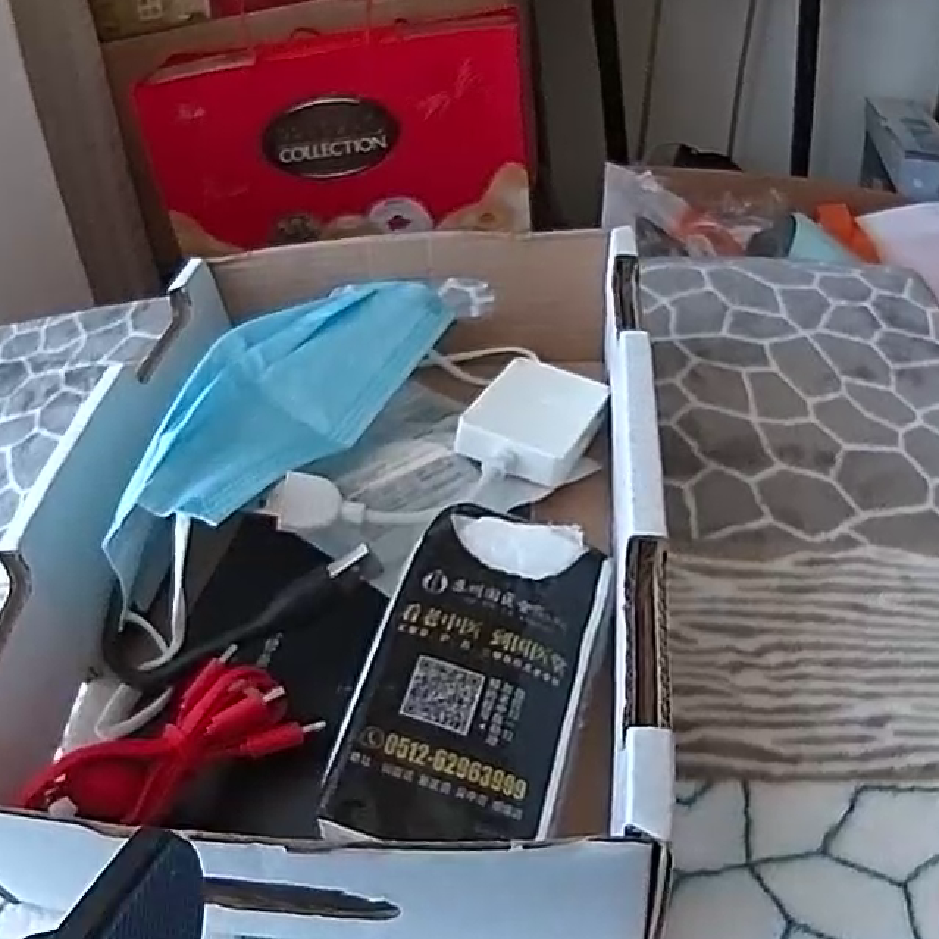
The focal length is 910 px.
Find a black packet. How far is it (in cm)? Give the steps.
Pixel: (456, 738)
Endpoints: (371, 660), (573, 727)
Size in the image = sqrt((573 - 371)^2 + (727 - 660)^2) = 213 px
Actual size ≈ 5.2 cm
Distance from the camera = focal length * actual size / size in the image = 910 * 5.2 / 213 = 22.2 cm
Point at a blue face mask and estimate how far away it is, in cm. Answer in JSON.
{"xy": [285, 393], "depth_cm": 28.3}
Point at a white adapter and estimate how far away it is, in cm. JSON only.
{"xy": [529, 419], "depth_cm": 30.5}
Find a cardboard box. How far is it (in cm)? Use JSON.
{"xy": [587, 889], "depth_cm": 17.1}
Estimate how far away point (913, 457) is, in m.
0.33
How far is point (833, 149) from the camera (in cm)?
105.7
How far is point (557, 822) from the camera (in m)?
0.21
